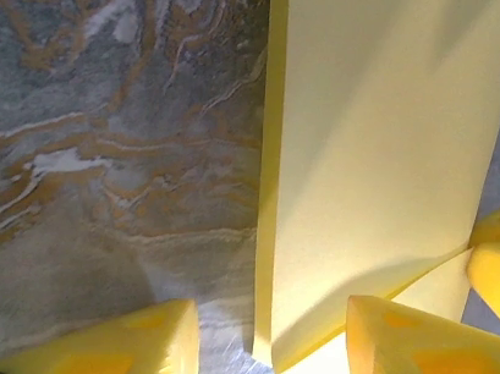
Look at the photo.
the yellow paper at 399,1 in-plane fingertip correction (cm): right by 3, up by 5
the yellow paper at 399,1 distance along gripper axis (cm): 4
